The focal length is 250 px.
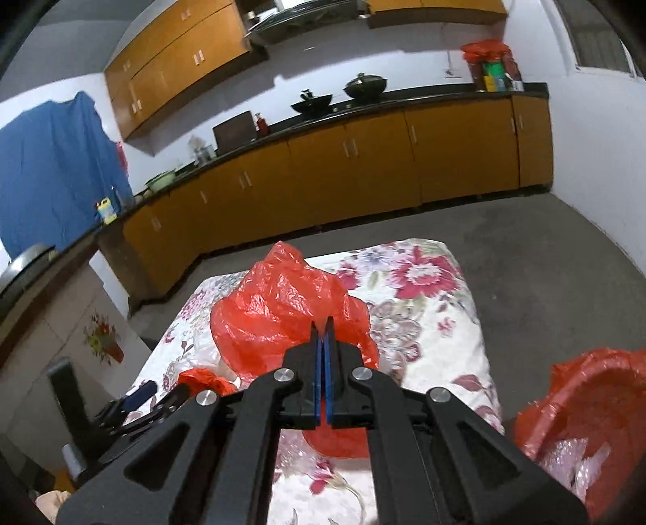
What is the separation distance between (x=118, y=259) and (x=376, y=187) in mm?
2027

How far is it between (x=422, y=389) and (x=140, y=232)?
1.93m

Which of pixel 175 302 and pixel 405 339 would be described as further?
pixel 175 302

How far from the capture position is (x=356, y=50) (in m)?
1.43

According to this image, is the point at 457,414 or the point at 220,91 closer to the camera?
the point at 457,414

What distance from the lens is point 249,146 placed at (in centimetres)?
149.9

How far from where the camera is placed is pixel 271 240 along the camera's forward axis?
191.2cm

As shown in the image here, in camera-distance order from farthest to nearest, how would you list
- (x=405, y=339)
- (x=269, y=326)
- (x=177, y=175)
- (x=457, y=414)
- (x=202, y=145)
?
(x=177, y=175) → (x=202, y=145) → (x=405, y=339) → (x=269, y=326) → (x=457, y=414)

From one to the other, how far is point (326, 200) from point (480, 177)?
108.1cm

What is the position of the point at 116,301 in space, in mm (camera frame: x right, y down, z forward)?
(-1792, 334, 1596)

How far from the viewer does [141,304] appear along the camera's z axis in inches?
71.03

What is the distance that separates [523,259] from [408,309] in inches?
41.76

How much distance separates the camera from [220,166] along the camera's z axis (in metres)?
1.59

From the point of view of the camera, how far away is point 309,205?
167.1 cm

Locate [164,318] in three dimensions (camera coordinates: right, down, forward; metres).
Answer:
(-1.146, 0.404, 1.513)

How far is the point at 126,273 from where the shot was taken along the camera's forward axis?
1561 millimetres

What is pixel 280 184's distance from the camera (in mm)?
1615

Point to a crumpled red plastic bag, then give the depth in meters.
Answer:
(279, 315), 0.126 meters
